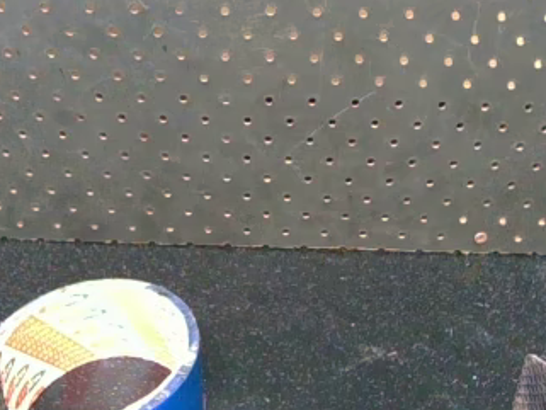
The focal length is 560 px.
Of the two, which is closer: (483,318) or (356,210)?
(483,318)

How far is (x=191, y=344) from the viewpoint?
243 millimetres

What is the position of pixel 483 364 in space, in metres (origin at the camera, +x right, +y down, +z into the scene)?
(0.114, 0.086, 0.302)

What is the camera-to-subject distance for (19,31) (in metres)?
0.33

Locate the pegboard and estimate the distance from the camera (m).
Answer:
(264, 89), 0.339 m

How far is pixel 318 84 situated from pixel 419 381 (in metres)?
0.18

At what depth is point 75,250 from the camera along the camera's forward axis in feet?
1.20

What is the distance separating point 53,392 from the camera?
265 mm

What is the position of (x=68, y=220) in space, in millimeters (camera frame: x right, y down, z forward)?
(-145, 11, 392)

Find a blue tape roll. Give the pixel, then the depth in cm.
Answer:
[97, 387], 27.3 cm

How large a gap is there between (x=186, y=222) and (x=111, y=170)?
0.203 feet

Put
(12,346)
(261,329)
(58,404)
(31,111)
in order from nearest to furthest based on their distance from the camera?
(12,346), (58,404), (261,329), (31,111)

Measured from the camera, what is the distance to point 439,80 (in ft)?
1.09

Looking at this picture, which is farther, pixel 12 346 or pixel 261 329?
pixel 261 329

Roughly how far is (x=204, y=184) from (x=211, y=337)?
109mm

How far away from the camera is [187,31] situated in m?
0.32

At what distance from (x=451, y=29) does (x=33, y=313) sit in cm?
26.7

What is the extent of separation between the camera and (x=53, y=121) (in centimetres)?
35.4

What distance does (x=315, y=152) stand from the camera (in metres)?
0.36
